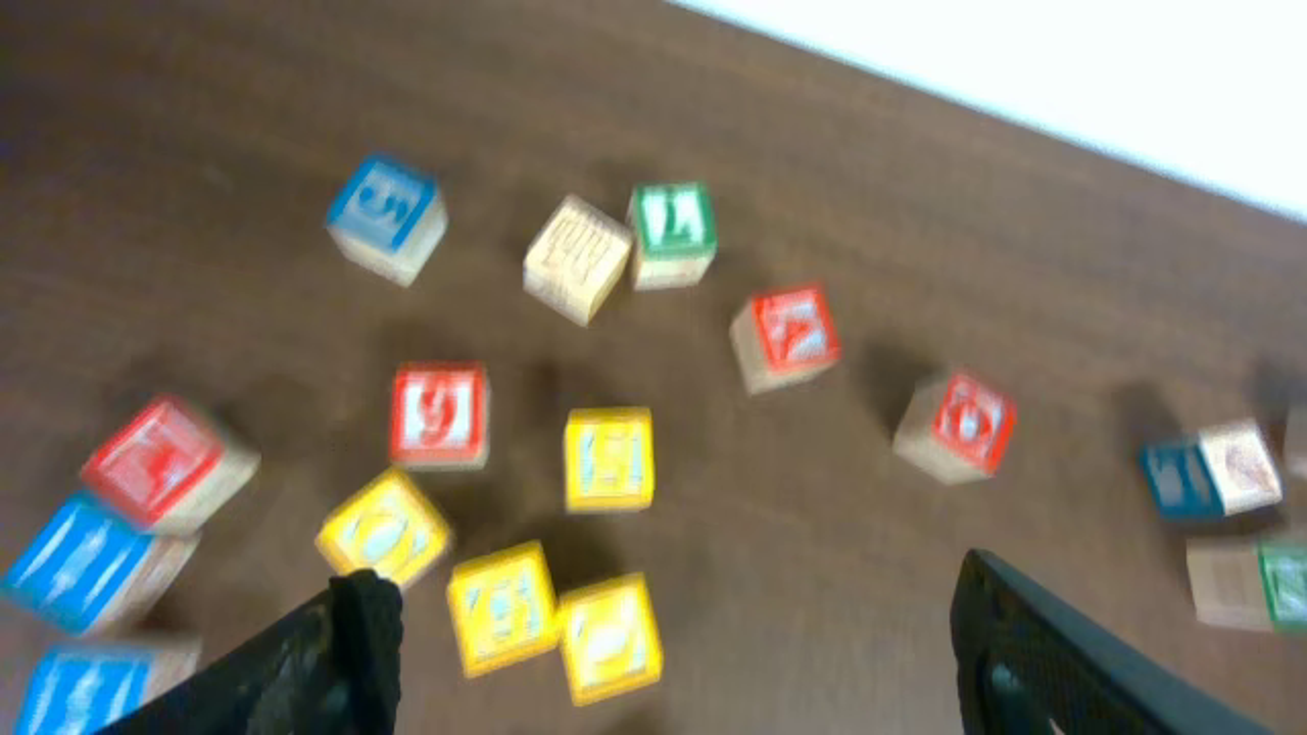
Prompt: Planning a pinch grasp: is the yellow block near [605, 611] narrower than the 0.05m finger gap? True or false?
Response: True.

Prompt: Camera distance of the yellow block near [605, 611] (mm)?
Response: About 225mm.

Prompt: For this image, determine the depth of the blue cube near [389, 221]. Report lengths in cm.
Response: About 25.2cm.

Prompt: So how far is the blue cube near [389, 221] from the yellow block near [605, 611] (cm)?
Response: About 16.4cm.

